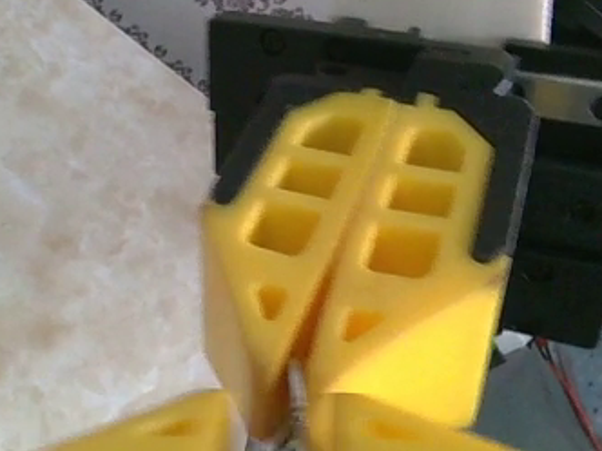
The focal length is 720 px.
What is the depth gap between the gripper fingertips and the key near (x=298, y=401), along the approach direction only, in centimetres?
0.9cm
